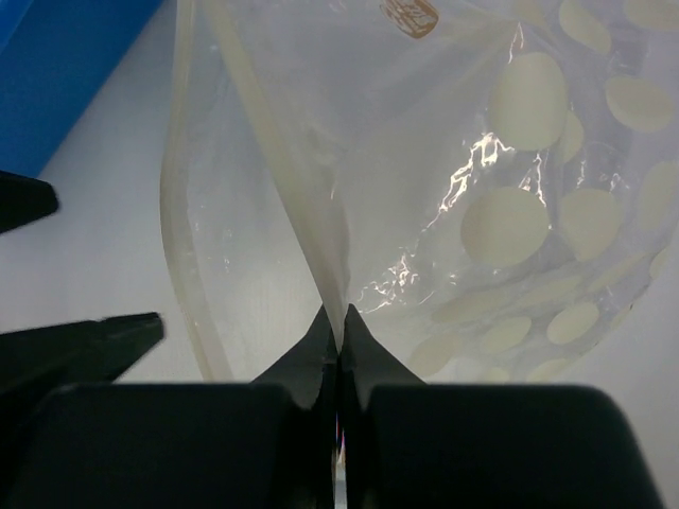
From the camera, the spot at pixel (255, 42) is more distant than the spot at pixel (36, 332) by 18.7 cm.
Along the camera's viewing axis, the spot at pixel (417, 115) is 27.7 cm out.
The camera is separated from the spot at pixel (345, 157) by 29.2 cm.
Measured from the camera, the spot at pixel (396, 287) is 30.0 cm away.
